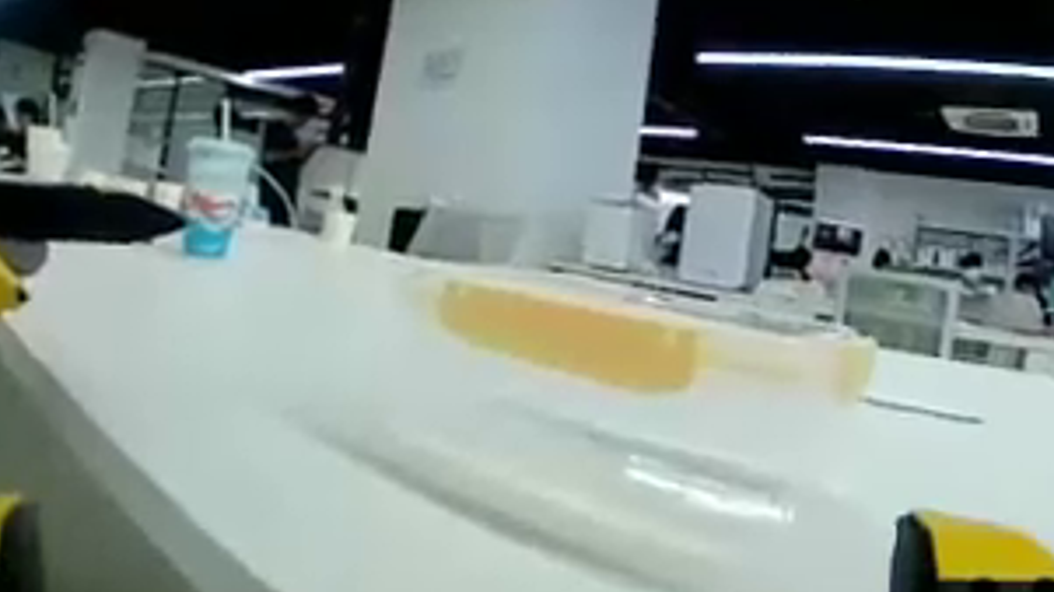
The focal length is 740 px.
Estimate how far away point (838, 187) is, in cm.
545.7
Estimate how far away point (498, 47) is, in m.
3.492
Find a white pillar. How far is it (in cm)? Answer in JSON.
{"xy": [516, 57], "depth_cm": 342.5}
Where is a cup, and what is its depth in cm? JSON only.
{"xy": [222, 169], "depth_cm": 95.8}
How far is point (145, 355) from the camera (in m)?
0.394
